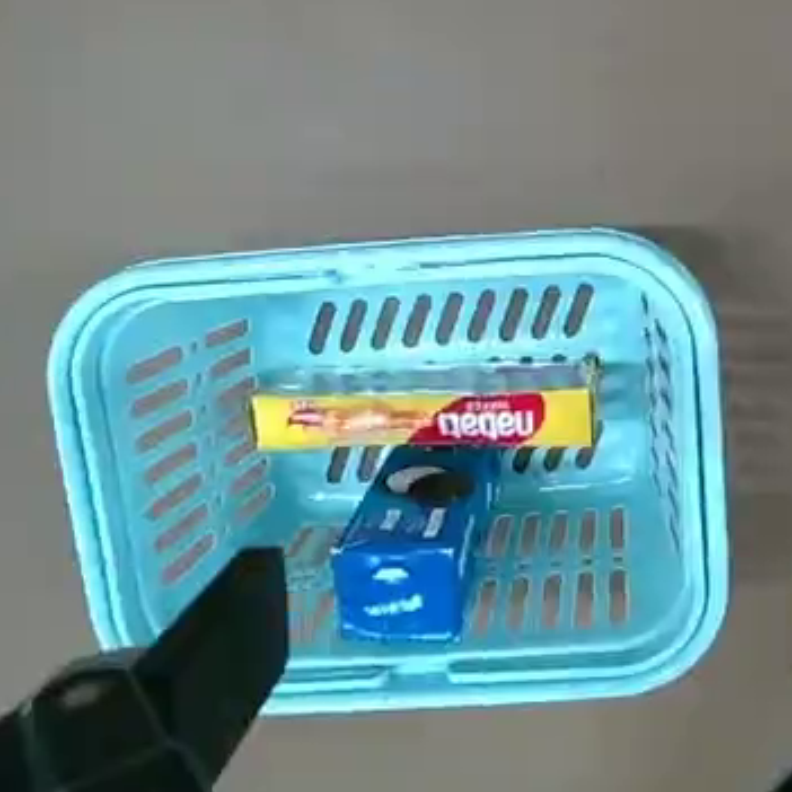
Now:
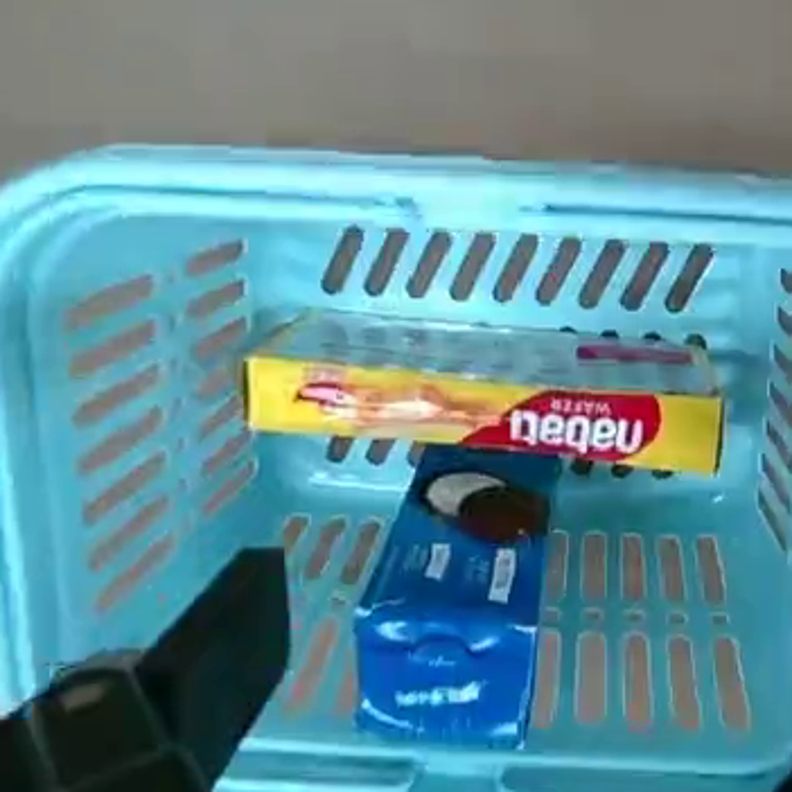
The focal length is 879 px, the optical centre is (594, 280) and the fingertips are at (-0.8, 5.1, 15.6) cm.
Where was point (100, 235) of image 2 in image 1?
[142, 320]
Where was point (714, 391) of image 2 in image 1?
[584, 387]
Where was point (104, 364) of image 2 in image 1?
[155, 409]
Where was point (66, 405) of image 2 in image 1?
[131, 436]
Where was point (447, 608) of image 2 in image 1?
[396, 543]
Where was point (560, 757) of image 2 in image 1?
[491, 651]
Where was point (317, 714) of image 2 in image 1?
[320, 647]
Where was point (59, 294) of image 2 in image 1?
[120, 362]
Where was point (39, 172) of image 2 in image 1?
[100, 283]
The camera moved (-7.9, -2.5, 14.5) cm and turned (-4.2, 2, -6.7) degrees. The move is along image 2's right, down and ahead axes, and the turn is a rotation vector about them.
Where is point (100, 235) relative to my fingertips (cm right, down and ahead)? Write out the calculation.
Same point in image 1: (142, 320)
Lens distortion: small
Corrected for the turn = (142, 320) rotated by (4.2, -2, 6.7) degrees = (104, 200)
Parallax in y = 200 - 235 = -35 px
Pixels from centre = 200 - 280 = -80 px
Depth = (focal length * move down - pixels from centre * move ahead) / parallax = (879 * (-2.5) - (-80) * 14.5) / (-35) = (-2197.5 - (-1160)) / (-35) = -1037.5 / (-35) = 29.6 cm
Right of the camera: about -16.8 cm
Down from the camera: about -1.5 cm
From the fingertips = (right, down, depth) - fingertips = (-16.8, -1.5, 29.6) - (-0.8, 5.1, 15.6) = (-16.0, -6.6, 14.0) cm
Is that point where the fingertips would close? no
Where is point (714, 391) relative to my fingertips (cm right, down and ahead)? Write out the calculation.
Same point in image 1: (584, 387)
Lens distortion: small
Corrected for the turn = (584, 387) rotated by (4.2, -2, 6.7) degrees = (545, 319)
Parallax in x = 545 - 714 = -169 px
Pixels from centre = 545 - 594 = -49 px
Depth = (focal length * move right - pixels from centre * move ahead) / parallax = (879 * (-7.9) - (-49) * 14.5) / (-169) = (-6944.1 - (-710.5)) / (-169) = -6233.6 / (-169) = 36.9 cm
Right of the camera = (x - centre x) * depth / focal length = (714 - 594) * 36.9 / 879 = 5.0 cm
Down from the camera = (y - centre y) * depth / focal length = (391 - 280) * 36.9 / 879 = 4.7 cm
From the fingertips = (right, down, depth) - fingertips = (5.0, 4.7, 36.9) - (-0.8, 5.1, 15.6) = (5.8, -0.4, 21.3) cm
Is that point where the fingertips would close? no
